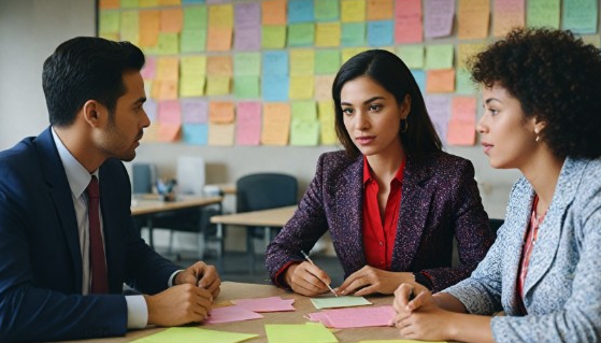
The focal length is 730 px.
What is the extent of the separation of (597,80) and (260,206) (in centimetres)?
467

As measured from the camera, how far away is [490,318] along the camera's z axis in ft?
4.78

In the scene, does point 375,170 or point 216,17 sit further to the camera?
point 216,17

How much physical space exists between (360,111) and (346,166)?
0.22m

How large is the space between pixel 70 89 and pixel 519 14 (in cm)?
423

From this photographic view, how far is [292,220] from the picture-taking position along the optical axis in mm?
2266

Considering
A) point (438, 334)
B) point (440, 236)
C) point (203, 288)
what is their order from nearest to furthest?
1. point (438, 334)
2. point (203, 288)
3. point (440, 236)

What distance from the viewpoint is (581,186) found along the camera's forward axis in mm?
1446

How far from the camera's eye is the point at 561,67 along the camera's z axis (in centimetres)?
147

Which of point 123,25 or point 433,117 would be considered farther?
point 123,25

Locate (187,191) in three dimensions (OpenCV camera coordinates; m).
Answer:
(-1.03, 0.19, 6.67)

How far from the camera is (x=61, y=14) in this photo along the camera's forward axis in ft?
24.3

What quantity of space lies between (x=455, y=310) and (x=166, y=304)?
67 centimetres

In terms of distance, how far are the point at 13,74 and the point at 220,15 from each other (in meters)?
2.88

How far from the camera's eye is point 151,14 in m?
6.88

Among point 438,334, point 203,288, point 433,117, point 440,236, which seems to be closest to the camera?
point 438,334

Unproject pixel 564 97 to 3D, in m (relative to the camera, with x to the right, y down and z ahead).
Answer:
(0.53, -0.15, 1.47)

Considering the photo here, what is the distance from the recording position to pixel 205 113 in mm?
6682

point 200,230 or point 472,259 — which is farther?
point 200,230

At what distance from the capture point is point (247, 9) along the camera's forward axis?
640 centimetres

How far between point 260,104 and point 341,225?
4.29 m

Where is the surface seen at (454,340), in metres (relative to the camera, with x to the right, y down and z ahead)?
(0.31, 0.34, 1.48)

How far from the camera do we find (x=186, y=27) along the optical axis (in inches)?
264
